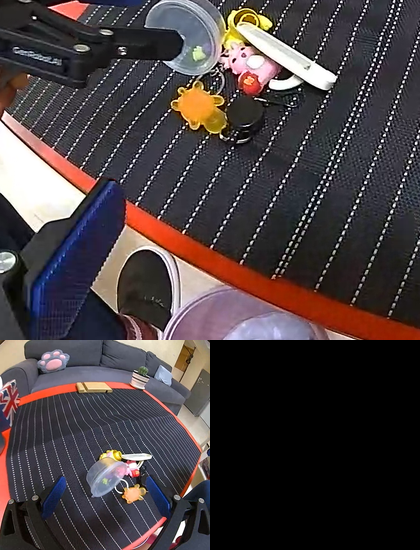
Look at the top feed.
<question>How far apart, point to point, are point x=278, y=279 and point x=233, y=155? I need it in mm.</question>
<answer>around 82 millimeters</answer>
<question>How far is point x=233, y=155 from me, looking through this camera? I need it in mm.</question>
<answer>around 246 millimeters</answer>
<question>Please give distance of point x=197, y=149 from point x=372, y=11. I need it in mm.</question>
<answer>around 160 millimeters</answer>
<question>What's the range from the camera to point x=197, y=149? I need it in mm.</question>
<answer>around 257 millimeters</answer>
<question>For this image, determine the depth of point x=372, y=11. I need it in mm.</question>
<answer>around 251 millimeters</answer>
<question>Say the depth of point x=278, y=279. I need it in mm.</question>
<answer>around 205 millimeters</answer>
<question>how far away is point x=87, y=39 from the camera in this shot
I need it in mm.</question>
<answer>around 188 millimeters</answer>
<question>How far does point x=255, y=178 lie from the point of view of this shot? I need it in mm.</question>
<answer>around 234 millimeters</answer>
